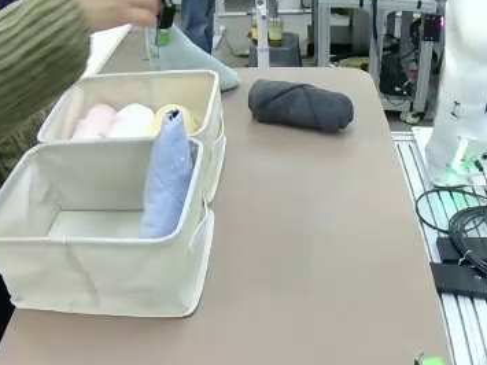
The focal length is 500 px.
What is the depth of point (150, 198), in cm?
65.2
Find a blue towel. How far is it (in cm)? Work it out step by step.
Location: (169, 172)
Edge pixels: (149, 172), (189, 180)
Apparent span = sqrt((189 - 149)^2 + (180 - 172)^2) = 41 px
True span: about 5.5 cm
Depth = focal length * true span / apparent span = 500 * 5.5 / 41 = 67.1 cm
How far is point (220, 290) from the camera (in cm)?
67.7
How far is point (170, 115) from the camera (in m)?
0.65
